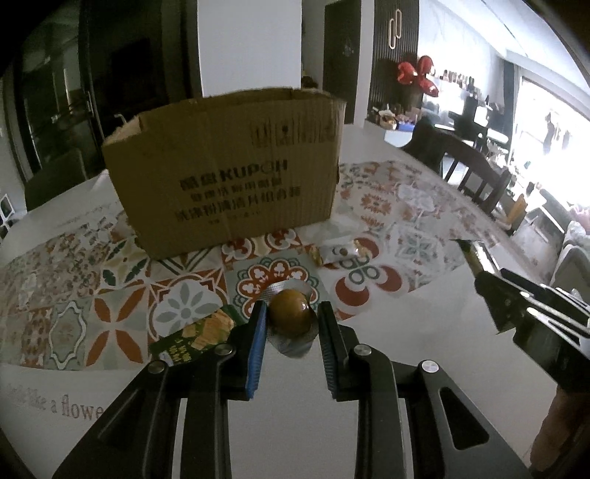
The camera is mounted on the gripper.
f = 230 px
[request] Locate a green cracker packet with one point. If something is missing from the image, reply "N/A".
[reply] <194, 337>
